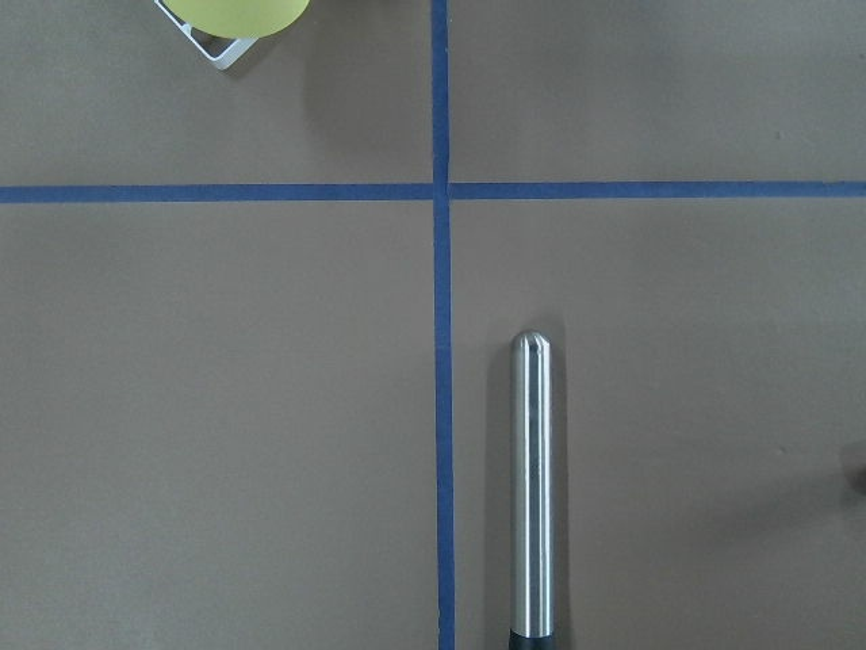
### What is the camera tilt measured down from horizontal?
Around 88 degrees.

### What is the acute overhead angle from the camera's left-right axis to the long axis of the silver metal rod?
Around 90 degrees.

